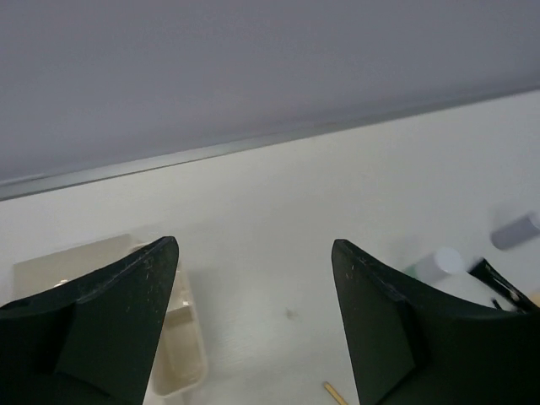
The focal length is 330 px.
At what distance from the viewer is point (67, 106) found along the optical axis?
389mm

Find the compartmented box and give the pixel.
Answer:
[181, 354]

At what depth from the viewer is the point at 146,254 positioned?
11.9 cm

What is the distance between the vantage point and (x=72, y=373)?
0.236 ft

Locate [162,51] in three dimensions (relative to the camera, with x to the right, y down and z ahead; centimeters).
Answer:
(-11.5, -17.1, 36.0)

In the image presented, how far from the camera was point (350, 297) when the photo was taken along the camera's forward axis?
120mm

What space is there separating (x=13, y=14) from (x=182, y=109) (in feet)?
0.651

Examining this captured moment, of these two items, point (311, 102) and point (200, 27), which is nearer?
point (200, 27)

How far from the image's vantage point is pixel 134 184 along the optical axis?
482 millimetres

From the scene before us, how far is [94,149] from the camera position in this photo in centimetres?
47.3

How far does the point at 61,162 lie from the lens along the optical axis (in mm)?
476

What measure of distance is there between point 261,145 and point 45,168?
1.063 ft

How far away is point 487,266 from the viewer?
1.462ft

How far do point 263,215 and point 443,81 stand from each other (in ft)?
1.306

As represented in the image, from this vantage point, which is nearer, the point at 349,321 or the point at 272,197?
the point at 349,321

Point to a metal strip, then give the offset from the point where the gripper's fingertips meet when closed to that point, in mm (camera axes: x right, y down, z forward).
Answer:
(254, 143), offset (-15, -123, 393)

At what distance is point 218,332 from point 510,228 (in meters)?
0.416

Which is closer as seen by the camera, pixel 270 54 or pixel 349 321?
pixel 349 321

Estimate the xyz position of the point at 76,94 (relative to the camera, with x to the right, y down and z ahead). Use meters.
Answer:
(-0.220, -0.131, 0.376)
